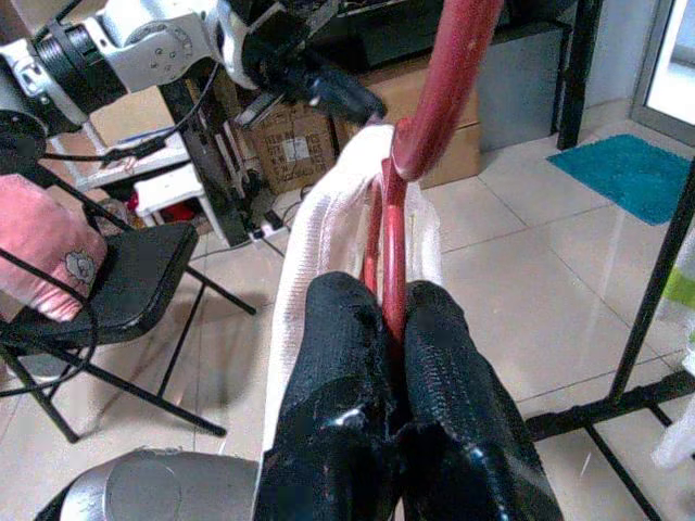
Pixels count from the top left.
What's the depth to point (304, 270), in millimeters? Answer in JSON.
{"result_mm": 119}
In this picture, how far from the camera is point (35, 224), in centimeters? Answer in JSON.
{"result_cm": 88.3}
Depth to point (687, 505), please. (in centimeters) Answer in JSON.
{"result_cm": 76.6}
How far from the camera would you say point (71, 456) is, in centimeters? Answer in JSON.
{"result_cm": 105.7}
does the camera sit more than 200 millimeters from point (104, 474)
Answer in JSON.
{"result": true}
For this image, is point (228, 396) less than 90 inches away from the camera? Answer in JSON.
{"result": true}
